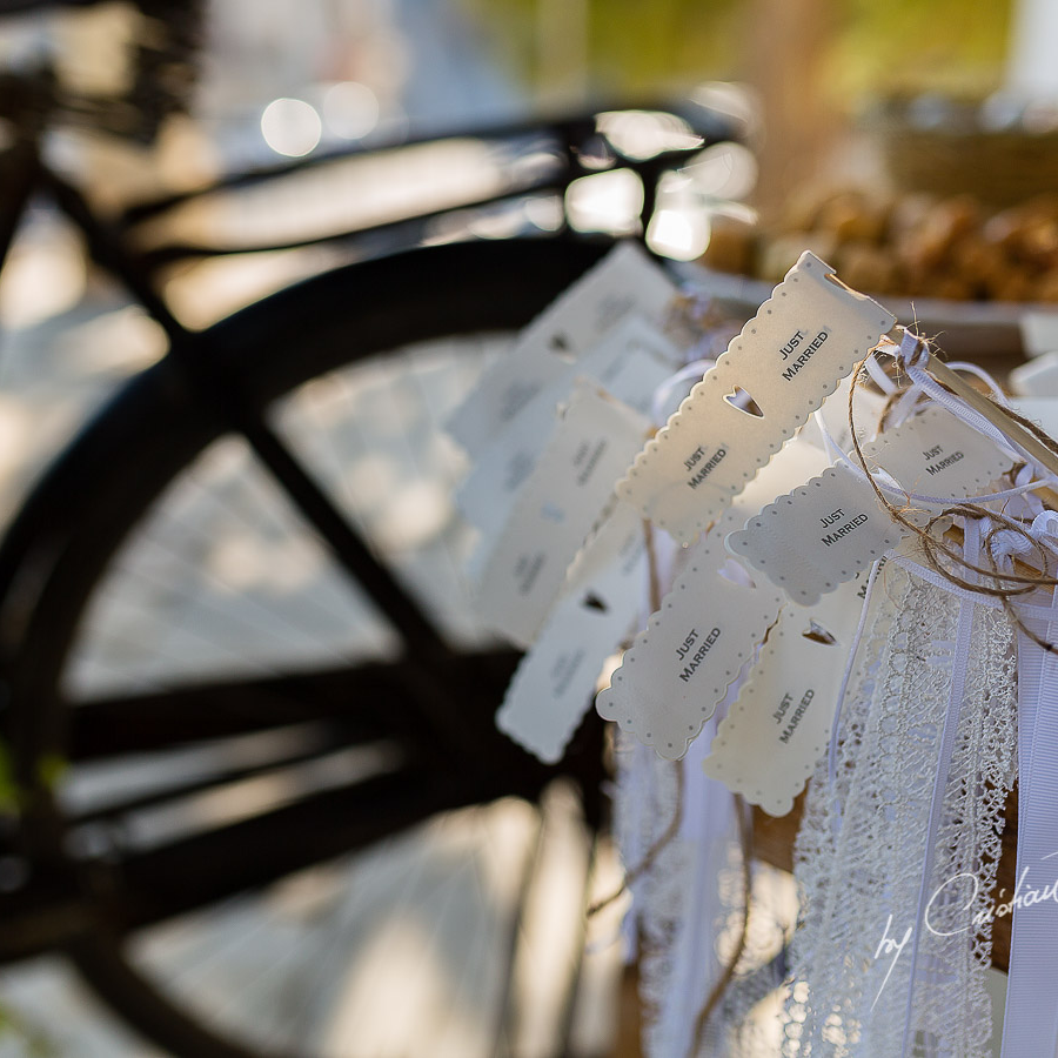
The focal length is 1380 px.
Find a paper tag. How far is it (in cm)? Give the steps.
Pixel: (777, 387)
Opposite edges: (650, 517), (850, 292)
Size in the image = √((850 − 650)² + (517 − 292)²) = 301 px
True size ≈ 11.0 cm
Depth = focal length × true size / size in the image = 1380 × 11.0 / 301 = 50.4 cm
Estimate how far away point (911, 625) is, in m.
0.528
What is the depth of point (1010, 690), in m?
0.516
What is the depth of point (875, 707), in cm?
53.5
